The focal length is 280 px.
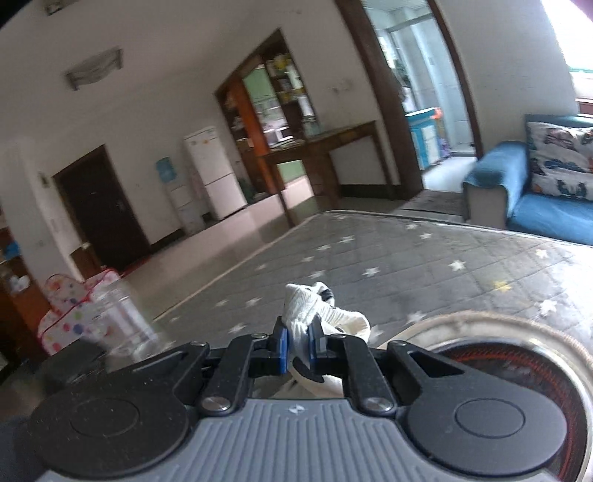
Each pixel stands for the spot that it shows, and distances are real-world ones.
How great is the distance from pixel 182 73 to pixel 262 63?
1800mm

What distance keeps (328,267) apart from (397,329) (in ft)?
0.674

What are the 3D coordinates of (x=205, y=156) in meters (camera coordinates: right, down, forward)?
(-1.408, -1.565, 3.849)

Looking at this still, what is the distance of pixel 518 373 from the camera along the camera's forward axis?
0.613 feet

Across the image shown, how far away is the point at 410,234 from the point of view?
487 millimetres

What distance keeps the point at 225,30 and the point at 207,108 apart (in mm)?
1521

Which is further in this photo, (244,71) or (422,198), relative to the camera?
(244,71)

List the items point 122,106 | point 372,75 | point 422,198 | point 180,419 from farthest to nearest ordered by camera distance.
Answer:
point 122,106 > point 422,198 > point 372,75 > point 180,419

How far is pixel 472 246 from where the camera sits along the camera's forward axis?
38.3 cm

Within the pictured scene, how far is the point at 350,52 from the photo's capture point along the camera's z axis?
6.081 ft

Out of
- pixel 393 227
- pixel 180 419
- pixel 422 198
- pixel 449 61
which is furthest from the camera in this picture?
pixel 449 61

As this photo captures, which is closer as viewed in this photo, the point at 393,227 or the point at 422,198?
the point at 393,227

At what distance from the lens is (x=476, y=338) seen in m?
0.248

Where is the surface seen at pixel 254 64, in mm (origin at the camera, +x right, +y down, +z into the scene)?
(-567, -2584, 2972)

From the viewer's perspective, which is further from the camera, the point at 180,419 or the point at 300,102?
the point at 300,102

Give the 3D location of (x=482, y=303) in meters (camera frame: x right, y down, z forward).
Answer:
(0.231, 0.056, 0.283)

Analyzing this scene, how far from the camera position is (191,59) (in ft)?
10.596

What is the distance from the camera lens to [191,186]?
4.167 m

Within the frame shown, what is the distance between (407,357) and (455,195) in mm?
2468

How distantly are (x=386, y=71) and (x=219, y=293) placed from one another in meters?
2.328

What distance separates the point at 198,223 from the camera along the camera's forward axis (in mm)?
4271

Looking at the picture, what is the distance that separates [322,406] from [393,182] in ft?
8.449

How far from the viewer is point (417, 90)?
318.5 cm
